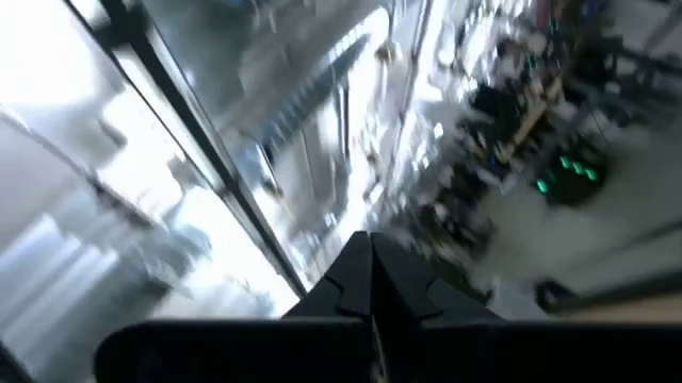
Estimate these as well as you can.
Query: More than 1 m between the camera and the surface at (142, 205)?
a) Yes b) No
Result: a) Yes
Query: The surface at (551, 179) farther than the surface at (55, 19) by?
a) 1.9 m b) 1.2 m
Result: a) 1.9 m
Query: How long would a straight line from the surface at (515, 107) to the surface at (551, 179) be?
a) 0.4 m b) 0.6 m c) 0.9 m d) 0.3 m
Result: c) 0.9 m
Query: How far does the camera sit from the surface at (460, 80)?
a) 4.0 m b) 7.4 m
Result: a) 4.0 m
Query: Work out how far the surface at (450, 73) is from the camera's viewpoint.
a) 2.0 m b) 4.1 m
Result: b) 4.1 m
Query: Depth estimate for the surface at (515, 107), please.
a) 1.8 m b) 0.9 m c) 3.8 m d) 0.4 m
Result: c) 3.8 m
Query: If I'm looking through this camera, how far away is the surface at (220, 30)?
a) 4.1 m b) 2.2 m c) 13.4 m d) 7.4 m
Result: b) 2.2 m
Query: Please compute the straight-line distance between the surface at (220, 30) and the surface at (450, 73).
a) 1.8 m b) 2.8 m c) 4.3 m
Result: b) 2.8 m
